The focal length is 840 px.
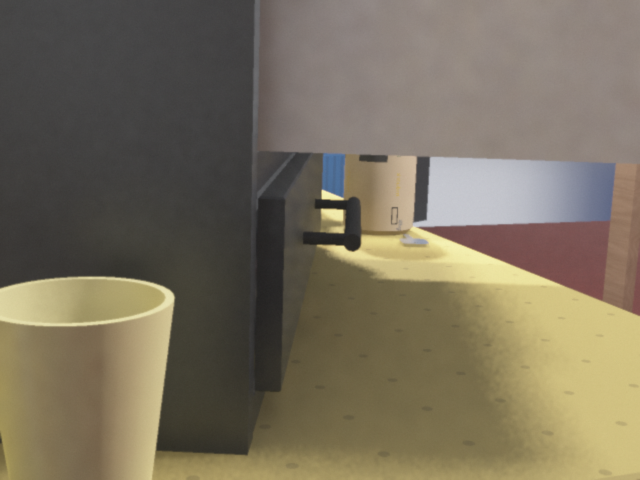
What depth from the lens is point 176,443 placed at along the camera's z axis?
0.362 meters

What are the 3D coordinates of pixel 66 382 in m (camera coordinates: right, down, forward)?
(-0.081, 0.045, 0.268)

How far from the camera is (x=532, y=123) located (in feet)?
1.176

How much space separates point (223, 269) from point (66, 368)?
94mm

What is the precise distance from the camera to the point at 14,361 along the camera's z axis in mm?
269

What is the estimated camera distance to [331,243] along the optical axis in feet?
1.674

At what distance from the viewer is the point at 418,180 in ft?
19.051

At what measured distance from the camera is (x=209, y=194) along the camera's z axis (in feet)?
1.120

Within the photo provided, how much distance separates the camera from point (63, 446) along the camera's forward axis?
0.275 metres

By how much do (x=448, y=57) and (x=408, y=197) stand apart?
1.741 ft

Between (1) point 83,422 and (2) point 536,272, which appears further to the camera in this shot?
(2) point 536,272

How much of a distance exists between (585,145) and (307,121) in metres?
0.119

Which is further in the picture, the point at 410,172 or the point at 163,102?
the point at 410,172

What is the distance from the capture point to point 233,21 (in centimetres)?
32.8

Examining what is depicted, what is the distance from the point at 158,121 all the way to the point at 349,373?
0.640 feet

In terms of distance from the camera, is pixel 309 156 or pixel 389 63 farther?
pixel 309 156

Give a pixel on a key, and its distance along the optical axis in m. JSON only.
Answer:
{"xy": [413, 242], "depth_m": 0.833}

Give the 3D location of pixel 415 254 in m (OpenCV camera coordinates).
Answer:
(0.090, 0.014, 0.793)
